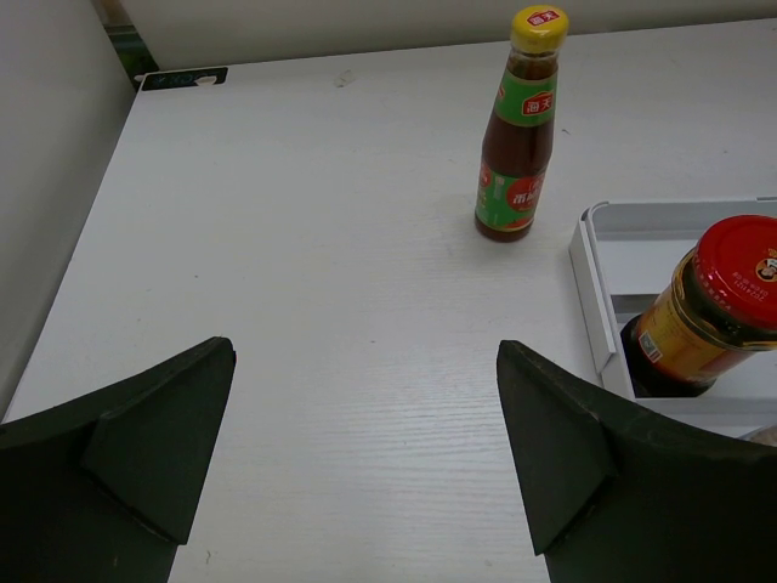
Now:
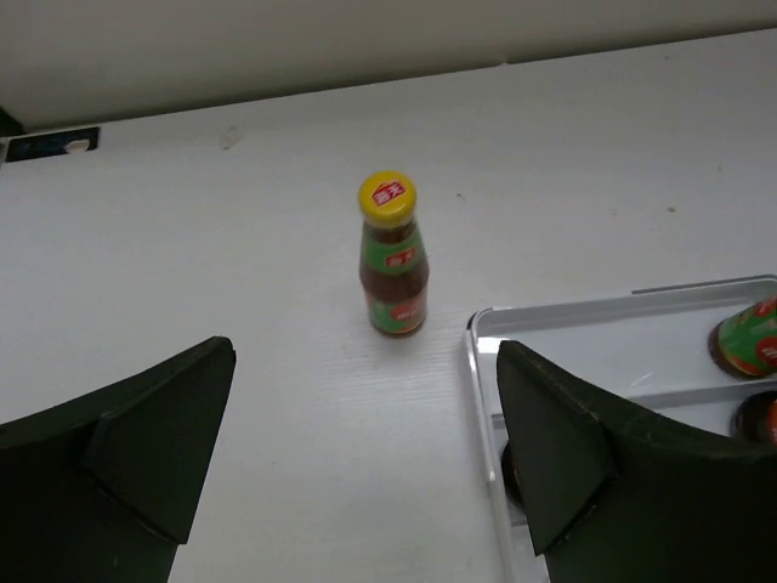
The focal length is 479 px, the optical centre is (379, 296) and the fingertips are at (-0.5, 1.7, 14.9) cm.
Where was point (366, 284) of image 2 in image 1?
[490, 153]
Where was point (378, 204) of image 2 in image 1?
[533, 25]
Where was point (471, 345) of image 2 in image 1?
[586, 234]
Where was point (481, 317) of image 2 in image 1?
[596, 210]
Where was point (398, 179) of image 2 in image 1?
[552, 9]
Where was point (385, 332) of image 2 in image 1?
[492, 231]
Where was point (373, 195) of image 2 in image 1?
[528, 19]
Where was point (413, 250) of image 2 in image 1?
[550, 98]
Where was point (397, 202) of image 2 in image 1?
[551, 24]
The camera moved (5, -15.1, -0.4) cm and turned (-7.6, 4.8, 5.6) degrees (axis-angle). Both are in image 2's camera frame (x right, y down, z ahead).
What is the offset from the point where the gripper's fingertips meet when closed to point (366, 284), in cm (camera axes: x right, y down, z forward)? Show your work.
In image 1: (490, 153)
Lens distortion: small
Corrected for the turn = (490, 153) rotated by (7.6, -4.8, -5.6) degrees = (435, 75)
Parallax in y = 75 - 284 = -209 px
Pixels from centre = 75 - 296 = -221 px
Depth = (focal length * move down - pixels from centre * move ahead) / parallax = (479 * (-15.1) - (-221) * (-0.4)) / (-209) = (-7232.9 - 88.4) / (-209) = -7321.3 / (-209) = 35.0 cm
Right of the camera = (x - centre x) * depth / focal length = (366 - 379) * 35.0 / 479 = -0.9 cm
Down from the camera = (y - centre y) * depth / focal length = (284 - 296) * 35.0 / 479 = -0.9 cm
Offset = (right, down, depth) - fingertips = (-0.9, -0.9, 35.0) - (-0.5, 1.7, 14.9) = (-0.4, -2.6, 20.1) cm
Between the fingers? no
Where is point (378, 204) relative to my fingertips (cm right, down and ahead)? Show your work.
In image 1: (533, 25)
Lens distortion: small
Corrected for the turn = (533, 25) rotated by (7.6, -4.8, -5.6) degrees = (470, -72)
Parallax in y = -72 - 204 = -276 px
Pixels from centre = -72 - 296 = -368 px
Depth = (focal length * move down - pixels from centre * move ahead) / parallax = (479 * (-15.1) - (-368) * (-0.4)) / (-276) = (-7232.9 - 147.2) / (-276) = -7380.1 / (-276) = 26.7 cm
Right of the camera = (x - centre x) * depth / focal length = (378 - 379) * 26.7 / 479 = -0.1 cm
Down from the camera = (y - centre y) * depth / focal length = (204 - 296) * 26.7 / 479 = -5.1 cm
Offset = (right, down, depth) - fingertips = (-0.1, -5.1, 26.7) - (-0.5, 1.7, 14.9) = (0.4, -6.8, 11.8) cm
Between the fingers? no
